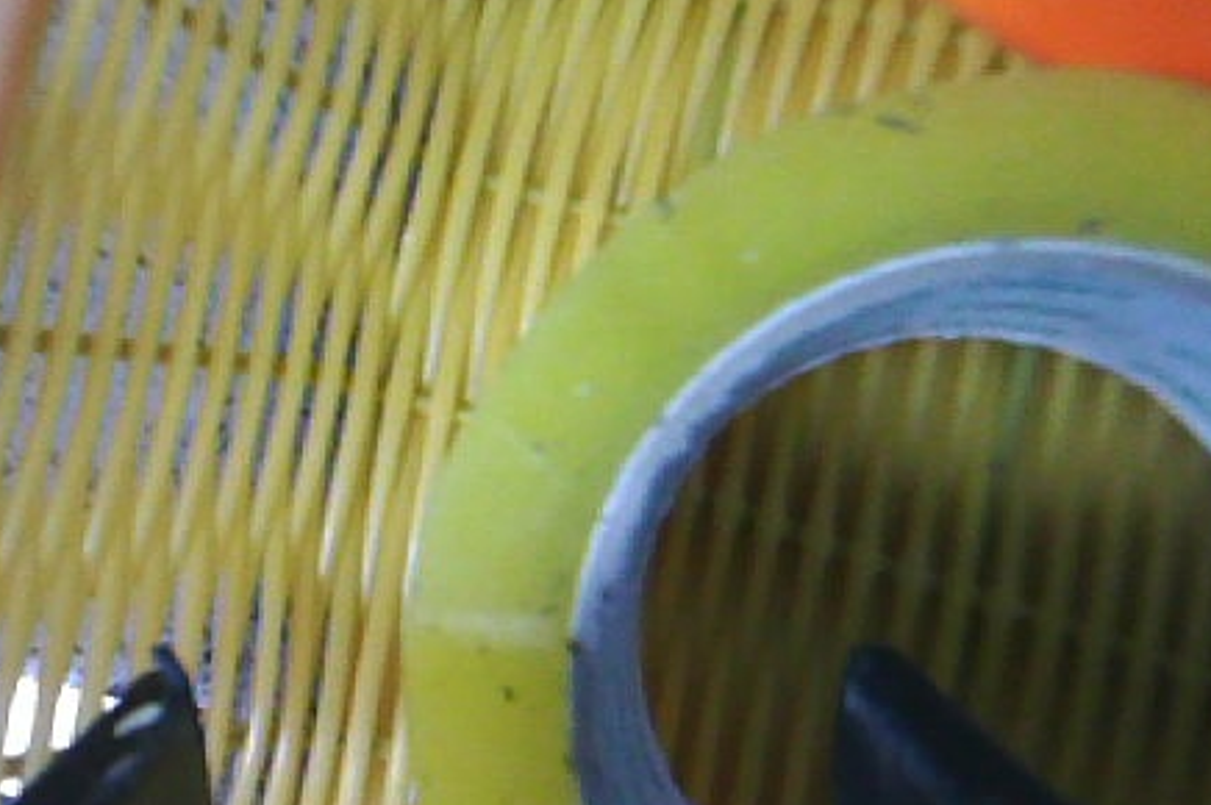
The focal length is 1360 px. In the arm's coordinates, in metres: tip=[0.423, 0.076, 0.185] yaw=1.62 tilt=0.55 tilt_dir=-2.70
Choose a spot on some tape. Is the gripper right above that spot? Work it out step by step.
Tape: pixel (1179, 237)
Where the gripper would land: (534, 744)
Gap right in the picture ≈ 0.061 m
Gap up in the picture ≈ 0.045 m
Picture right, in the arm's axes = (cos(yaw), sin(yaw)) = (cos(1.62), sin(1.62)) = (-0.049, 0.999)
Picture up, in the arm's axes = (-sin(yaw), cos(yaw)) = (-0.999, -0.049)
Move = gap right × picture right + gap up × picture up = 0.061 × (-0.049, 0.999) + 0.045 × (-0.999, -0.049) = (-0.048, 0.059) m
New position = tip + move = (0.423, 0.076) + (-0.048, 0.059) = (0.375, 0.135) m
Length of the move = √((-0.048)² + 0.059²) = 0.076 m
Lined up (within 0.02 m)? 0.076 ≥ 0.02, so no
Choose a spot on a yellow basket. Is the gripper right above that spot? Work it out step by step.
Yellow basket: pixel (243, 156)
Where the gripper would land: (534, 744)
Gap right in the picture ≈ -0.038 m
Gap up in the picture ≈ 0.067 m
Picture right, in the arm's axes = (cos(yaw), sin(yaw)) = (cos(1.62), sin(1.62)) = (-0.049, 0.999)
Picture up, in the arm's axes = (-sin(yaw), cos(yaw)) = (-0.999, -0.049)
Move = gap right × picture right + gap up × picture up = -0.038 × (-0.049, 0.999) + 0.067 × (-0.999, -0.049) = (-0.065, -0.041) m
New position = tip + move = (0.423, 0.076) + (-0.065, -0.041) = (0.358, 0.035) m
Length of the move = √((-0.065)² + (-0.041)²) = 0.077 m
Lined up (within 0.02 m)? 0.077 ≥ 0.02, so no
